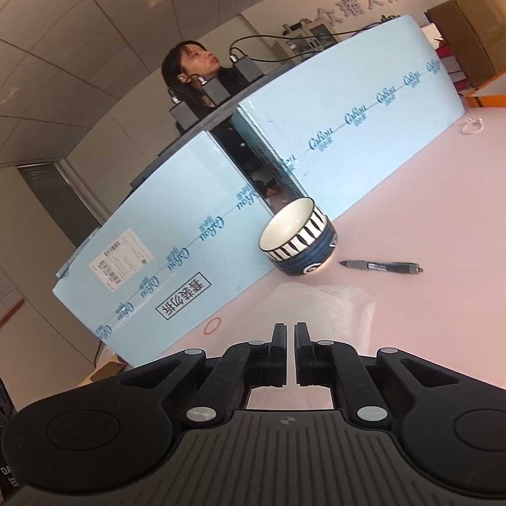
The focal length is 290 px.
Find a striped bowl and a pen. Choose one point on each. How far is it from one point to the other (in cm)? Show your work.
Striped bowl: at (299, 239), depth ≈ 40.7 cm
Pen: at (401, 267), depth ≈ 32.1 cm
Gap across the image ≈ 12.2 cm
Depth gap = 40.7 − 32.1 = 8.6 cm
Distance = √(gap across the image² + depth gap²) = √(12.2² + 8.6²) = 14.9 cm
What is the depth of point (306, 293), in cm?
41.9
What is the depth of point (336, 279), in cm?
40.2
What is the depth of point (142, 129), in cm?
350.8
